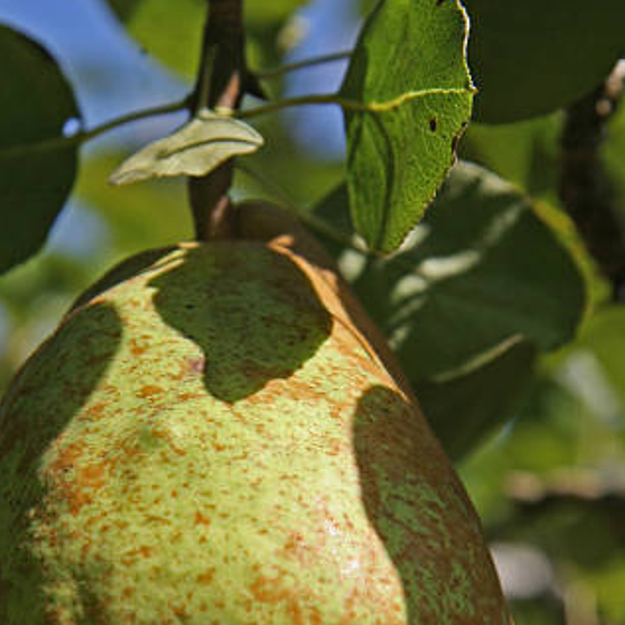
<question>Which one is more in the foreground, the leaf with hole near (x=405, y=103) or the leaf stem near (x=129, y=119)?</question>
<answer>the leaf with hole</answer>
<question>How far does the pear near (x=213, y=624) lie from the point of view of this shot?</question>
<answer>235 millimeters</answer>
